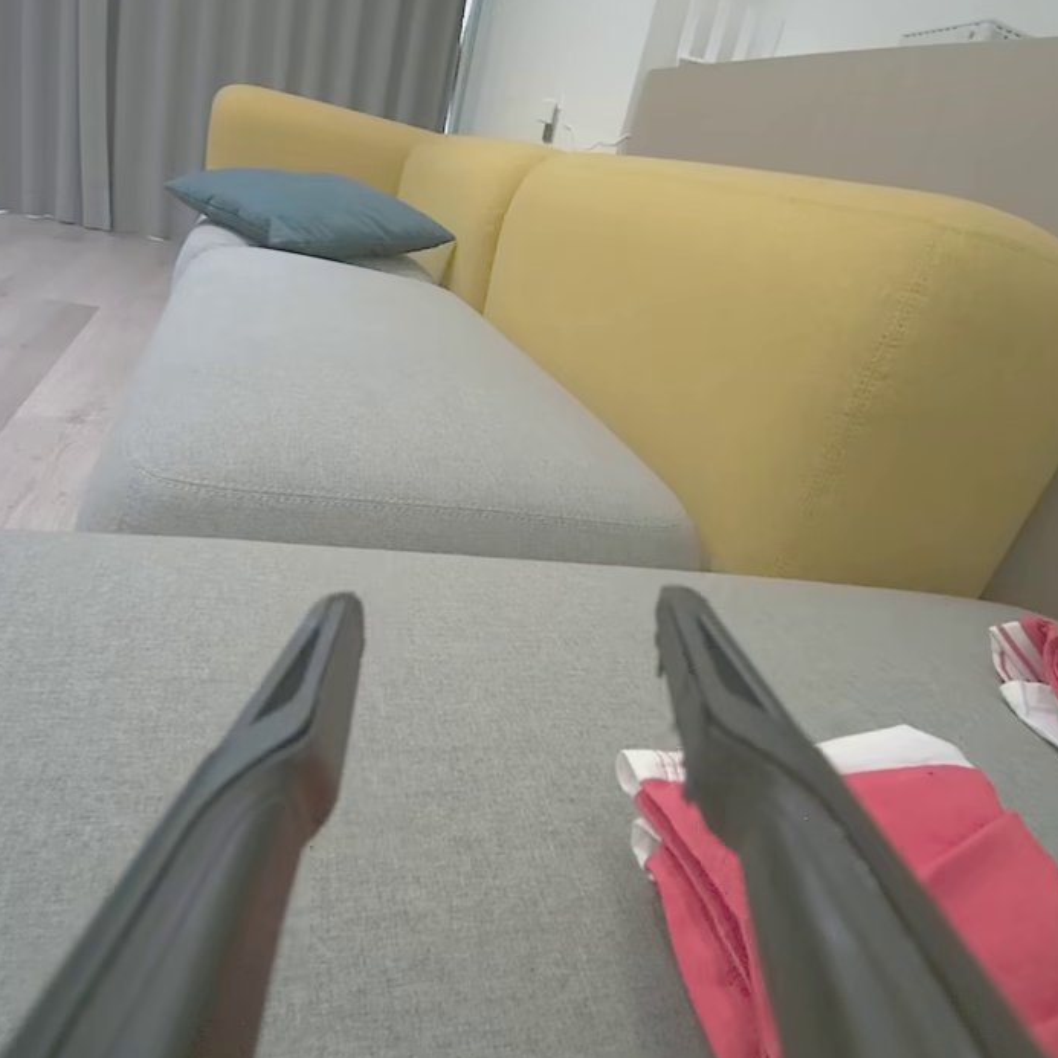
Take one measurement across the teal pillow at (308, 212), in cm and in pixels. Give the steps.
True size ≈ 65.5 cm
Edge pixels: (168, 189), (452, 236)
Size in pixels = √((452 - 168)² + (236 - 189)²) = 288 px
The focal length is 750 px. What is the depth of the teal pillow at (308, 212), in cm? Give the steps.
Distance from the camera = focal length × true size / size in pixels = 750 × 65.5 / 288 = 170.6 cm
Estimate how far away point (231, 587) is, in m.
0.388
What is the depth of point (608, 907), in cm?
25.4
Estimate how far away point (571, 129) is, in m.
2.076
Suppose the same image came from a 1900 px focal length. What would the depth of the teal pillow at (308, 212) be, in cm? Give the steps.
Distance from the camera = focal length × true size / size in pixels = 1900 × 65.5 / 288 = 432.1 cm
